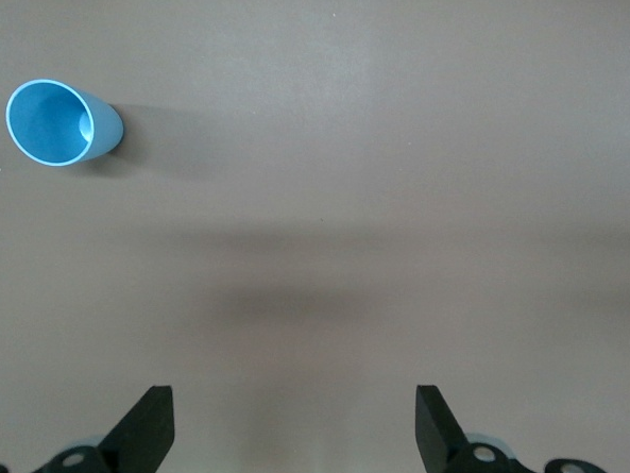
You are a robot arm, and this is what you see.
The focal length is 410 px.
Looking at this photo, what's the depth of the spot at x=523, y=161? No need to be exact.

Approximately 21 inches.

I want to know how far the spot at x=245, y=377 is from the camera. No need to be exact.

Approximately 23 inches.

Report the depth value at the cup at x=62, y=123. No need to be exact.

Approximately 18 inches.

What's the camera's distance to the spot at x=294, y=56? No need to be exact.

Approximately 19 inches.

